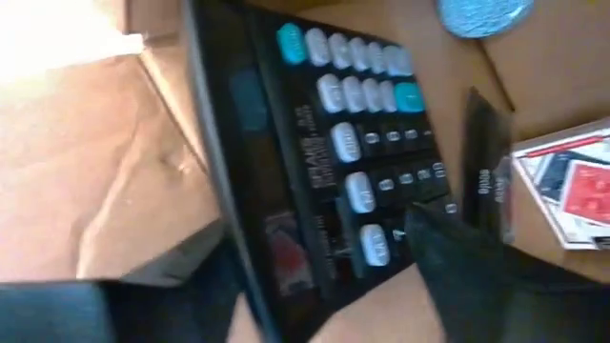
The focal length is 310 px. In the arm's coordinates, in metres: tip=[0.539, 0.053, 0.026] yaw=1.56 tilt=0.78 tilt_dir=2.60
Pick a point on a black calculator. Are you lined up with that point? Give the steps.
Black calculator: at (333, 163)
Spot straight below the gripper: (335, 224)
Gap right in the image ~ -0.005 m
Gap up in the image ~ 0.020 m
Image right, in the arm's axes = (cos(yaw), sin(yaw)) = (cos(1.56), sin(1.56)) = (0.011, 1.000)
Image up, in the arm's axes = (-sin(yaw), cos(yaw)) = (-1.000, 0.011)
Move = gap right * image right + gap up * image up = -0.005 * (0.011, 1.000) + 0.020 * (-1.000, 0.011) = (-0.020, -0.005) m
Target = tip + move = (0.539, 0.053) + (-0.020, -0.005) = (0.519, 0.048) m
Length of the move = sqrt((-0.020)**2 + (-0.005)**2) = 0.021 m
Lined up (within 0.02 m)? 0.021 >= 0.02, so no
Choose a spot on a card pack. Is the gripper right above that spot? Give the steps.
Card pack: at (572, 186)
Spot straight below the gripper: (335, 224)
Gap right in the image ~ 0.230 m
Gap up in the image ~ 0.045 m
Image right, in the arm's axes = (cos(yaw), sin(yaw)) = (cos(1.56), sin(1.56)) = (0.011, 1.000)
Image up, in the arm's axes = (-sin(yaw), cos(yaw)) = (-1.000, 0.011)
Move = gap right * image right + gap up * image up = 0.230 * (0.011, 1.000) + 0.045 * (-1.000, 0.011) = (-0.042, 0.230) m
Target = tip + move = (0.539, 0.053) + (-0.042, 0.230) = (0.497, 0.283) m
Length of the move = sqrt((-0.042)**2 + 0.230**2) = 0.234 m
Lined up (within 0.02 m)? 0.234 >= 0.02, so no
